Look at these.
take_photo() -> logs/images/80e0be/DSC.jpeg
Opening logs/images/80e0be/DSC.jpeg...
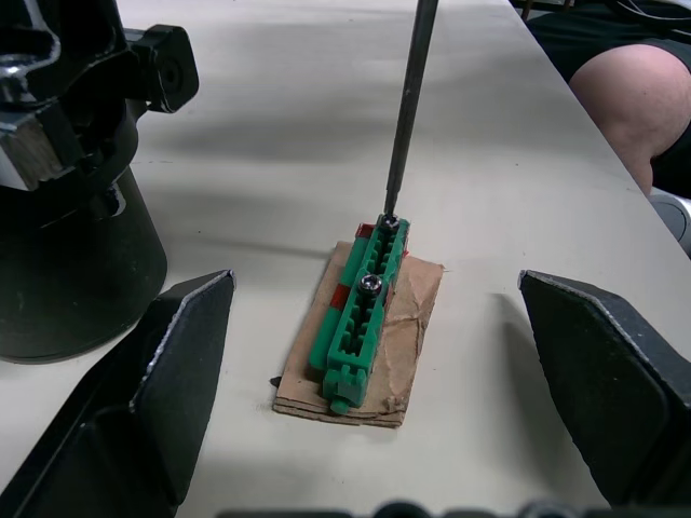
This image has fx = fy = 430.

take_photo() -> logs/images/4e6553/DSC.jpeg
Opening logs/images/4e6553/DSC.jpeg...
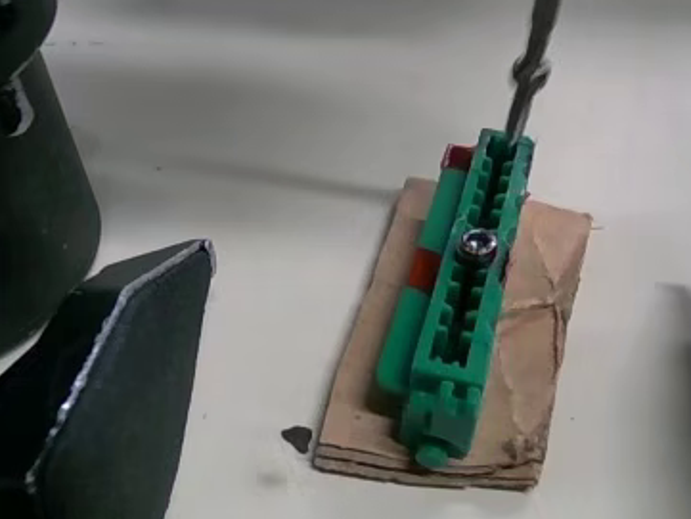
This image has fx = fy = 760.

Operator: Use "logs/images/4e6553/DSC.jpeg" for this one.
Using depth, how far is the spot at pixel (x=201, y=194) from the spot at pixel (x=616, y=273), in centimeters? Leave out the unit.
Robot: 6.7
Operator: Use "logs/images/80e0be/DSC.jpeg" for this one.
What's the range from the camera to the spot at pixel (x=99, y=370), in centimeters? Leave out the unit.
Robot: 6.2
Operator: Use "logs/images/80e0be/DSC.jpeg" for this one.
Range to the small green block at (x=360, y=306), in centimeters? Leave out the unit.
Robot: 9.2
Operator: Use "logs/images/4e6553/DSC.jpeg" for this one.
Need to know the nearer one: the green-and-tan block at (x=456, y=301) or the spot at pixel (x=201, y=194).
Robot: green-and-tan block at (x=456, y=301)
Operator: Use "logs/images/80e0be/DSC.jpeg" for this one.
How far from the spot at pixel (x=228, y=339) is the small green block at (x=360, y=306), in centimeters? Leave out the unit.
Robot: 3.5
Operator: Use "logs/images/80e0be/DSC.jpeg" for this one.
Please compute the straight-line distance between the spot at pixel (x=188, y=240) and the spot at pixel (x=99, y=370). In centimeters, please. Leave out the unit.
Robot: 6.7
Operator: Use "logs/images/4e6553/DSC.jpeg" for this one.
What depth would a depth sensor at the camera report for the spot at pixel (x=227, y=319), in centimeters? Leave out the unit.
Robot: 10.9
